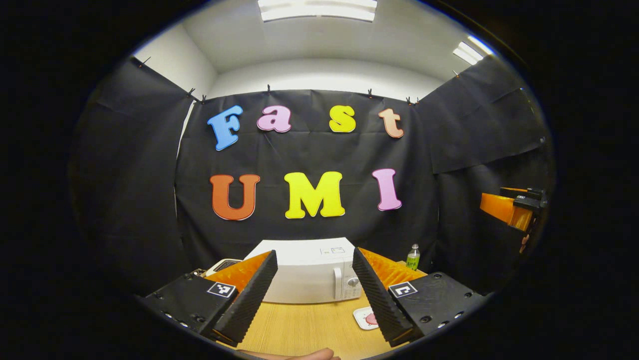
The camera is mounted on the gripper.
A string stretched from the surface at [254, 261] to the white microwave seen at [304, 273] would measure 370mm.
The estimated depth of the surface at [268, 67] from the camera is 1383mm.
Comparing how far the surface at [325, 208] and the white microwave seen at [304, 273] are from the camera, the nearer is the white microwave seen at [304, 273].
